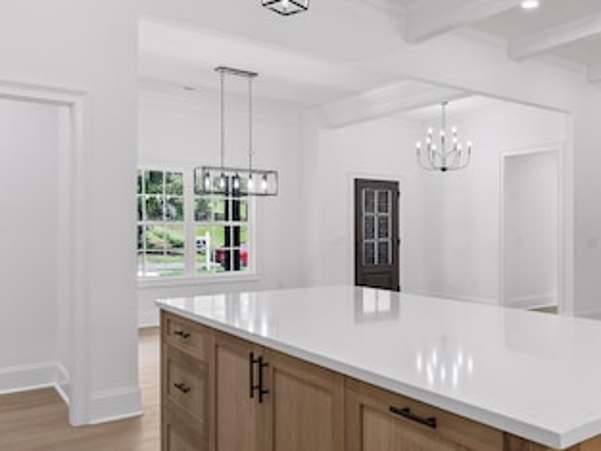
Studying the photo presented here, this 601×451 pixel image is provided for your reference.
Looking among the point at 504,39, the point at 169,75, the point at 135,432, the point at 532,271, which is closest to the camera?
the point at 135,432

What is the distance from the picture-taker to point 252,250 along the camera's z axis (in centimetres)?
821

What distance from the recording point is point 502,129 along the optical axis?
8032 mm

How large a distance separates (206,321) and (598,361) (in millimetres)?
1419

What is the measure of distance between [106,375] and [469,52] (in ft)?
13.1

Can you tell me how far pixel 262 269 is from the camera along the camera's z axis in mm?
8272

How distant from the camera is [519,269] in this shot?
884cm

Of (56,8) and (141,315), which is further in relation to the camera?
(141,315)

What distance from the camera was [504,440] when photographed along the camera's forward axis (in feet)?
3.62

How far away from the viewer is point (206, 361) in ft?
7.91

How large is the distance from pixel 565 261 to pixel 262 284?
388 centimetres

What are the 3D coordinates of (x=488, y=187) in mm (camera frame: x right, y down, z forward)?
(2651, -541, 8311)

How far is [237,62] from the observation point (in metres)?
6.13

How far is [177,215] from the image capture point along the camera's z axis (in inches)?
311

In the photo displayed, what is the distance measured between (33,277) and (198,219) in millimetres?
3305

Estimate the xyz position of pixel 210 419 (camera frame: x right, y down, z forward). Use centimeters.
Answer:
(-32, 72, 237)

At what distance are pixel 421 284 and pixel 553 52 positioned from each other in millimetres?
4338

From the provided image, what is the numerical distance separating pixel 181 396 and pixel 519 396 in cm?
180

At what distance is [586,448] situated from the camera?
1.06m

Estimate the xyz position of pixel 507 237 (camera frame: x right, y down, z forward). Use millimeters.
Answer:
(2934, 166, 8316)

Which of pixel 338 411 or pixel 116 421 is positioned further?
pixel 116 421

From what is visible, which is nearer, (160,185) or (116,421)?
(116,421)

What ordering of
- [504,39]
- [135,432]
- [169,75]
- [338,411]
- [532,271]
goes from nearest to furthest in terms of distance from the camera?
[338,411] → [135,432] → [504,39] → [169,75] → [532,271]
